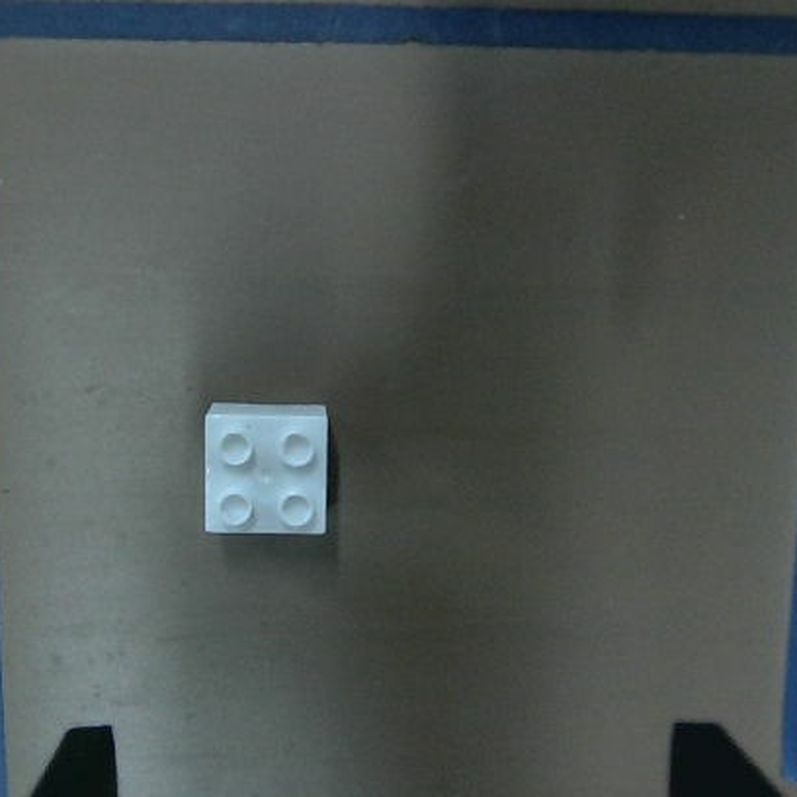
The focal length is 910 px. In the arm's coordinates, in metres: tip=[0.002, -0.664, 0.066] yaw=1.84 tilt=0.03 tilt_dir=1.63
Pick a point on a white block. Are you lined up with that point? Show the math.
White block: at (264, 450)
Going straight down, the gripper lands at: (362, 570)
Gap right in the picture ≈ -0.025 m
Gap up in the picture ≈ 0.039 m
Picture right, in the arm's axes = (cos(yaw), sin(yaw)) = (cos(1.84), sin(1.84)) = (-0.266, 0.964)
Picture up, in the arm's axes = (-sin(yaw), cos(yaw)) = (-0.964, -0.266)
Move = gap right * picture right + gap up * picture up = -0.025 * (-0.266, 0.964) + 0.039 * (-0.964, -0.266) = (-0.031, -0.034) m
Target = tip + move = (0.002, -0.664) + (-0.031, -0.034) = (-0.029, -0.698) m
Length of the move = sqrt((-0.031)^2 + (-0.034)^2) = 0.046 m
Lined up (within 0.02 m)? 0.046 >= 0.02, so no
